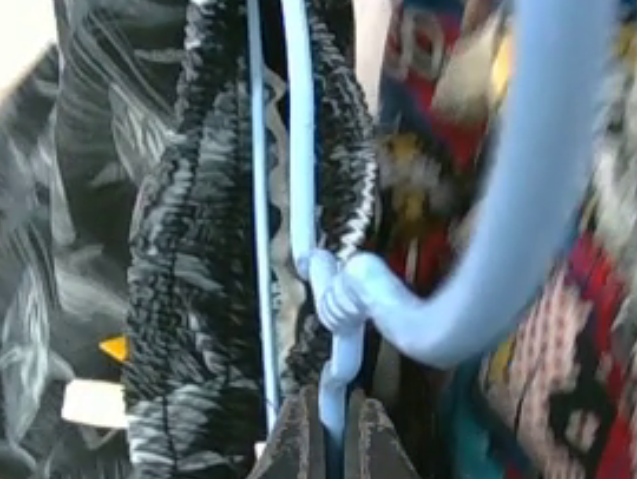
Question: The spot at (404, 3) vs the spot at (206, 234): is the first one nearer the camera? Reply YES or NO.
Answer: NO.

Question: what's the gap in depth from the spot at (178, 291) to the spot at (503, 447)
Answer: 91 millimeters.

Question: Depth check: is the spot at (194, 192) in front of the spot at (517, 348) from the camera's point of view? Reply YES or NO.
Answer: YES.

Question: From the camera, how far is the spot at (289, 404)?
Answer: 136 millimeters.

